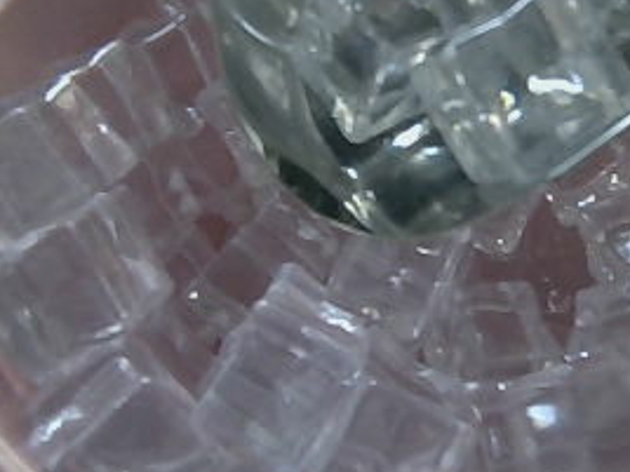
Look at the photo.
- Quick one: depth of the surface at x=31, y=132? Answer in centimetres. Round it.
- 21cm.
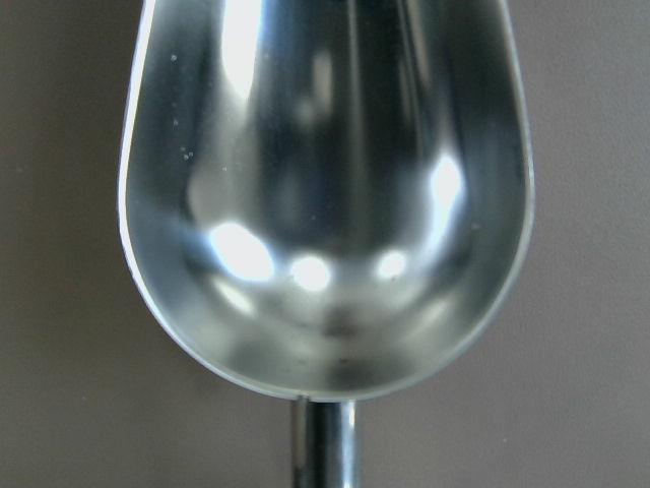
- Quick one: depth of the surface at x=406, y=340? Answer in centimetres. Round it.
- 12cm.
